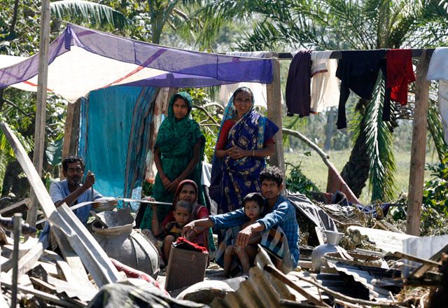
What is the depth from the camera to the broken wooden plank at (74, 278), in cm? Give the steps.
Edges: (57, 265), (96, 289)
Actual span across the view ≈ 28.4 cm
Span in the image = √((96 - 57)² + (289 - 265)²) = 46 px
Focal length ≈ 1600 px
Distance = focal length · actual span / span in the image = 1600 · 28.4 / 46 = 987.8 cm
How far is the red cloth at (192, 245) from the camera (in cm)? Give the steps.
Edges: (173, 244), (207, 250)
Actual span across the view ≈ 25.7 cm
Span in the image = √((207 - 173)² + (250 - 244)²) = 35 px
Distance = focal length · actual span / span in the image = 1600 · 25.7 / 35 = 1174.9 cm
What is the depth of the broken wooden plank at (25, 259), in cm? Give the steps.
Edges: (7, 274), (41, 243)
Actual span across the view ≈ 27.4 cm
Span in the image = √((41 - 7)² + (274 - 243)²) = 46 px
Distance = focal length · actual span / span in the image = 1600 · 27.4 / 46 = 953.0 cm
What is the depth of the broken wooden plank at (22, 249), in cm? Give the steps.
Edges: (1, 254), (37, 242)
Actual span across the view ≈ 24.7 cm
Span in the image = √((37 - 1)² + (254 - 242)²) = 38 px
Distance = focal length · actual span / span in the image = 1600 · 24.7 / 38 = 1040.0 cm
